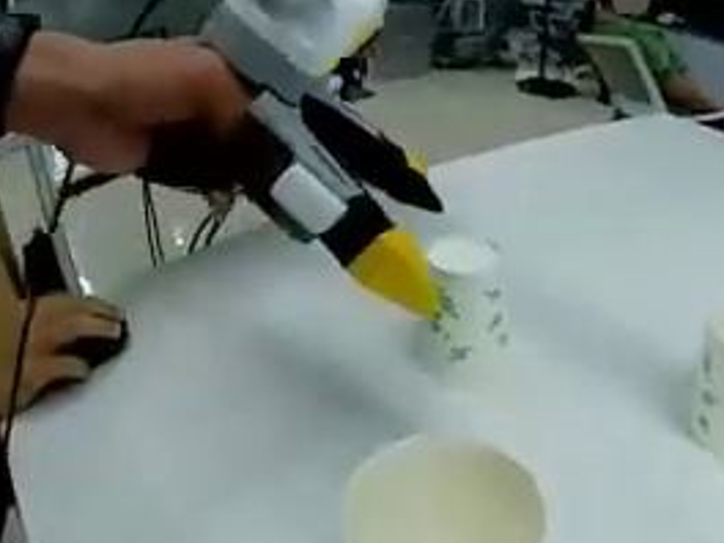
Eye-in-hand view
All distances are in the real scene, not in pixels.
- spatial distance pixel (x=396, y=28) to pixel (x=111, y=431): 469 cm.
- spatial distance pixel (x=412, y=346) to pixel (x=681, y=231): 36 cm.
- spatial distance pixel (x=684, y=17) to pixel (x=401, y=319): 415 cm.
- greater camera distance (pixel (x=396, y=28), pixel (x=412, y=346)): Pixel (x=396, y=28).
- camera range to pixel (x=684, y=17): 340 cm.
- distance camera to pixel (x=111, y=431): 37 cm.
- depth reading for pixel (x=272, y=453): 34 cm.
- pixel (x=401, y=319) distance from viewpoint: 46 cm.
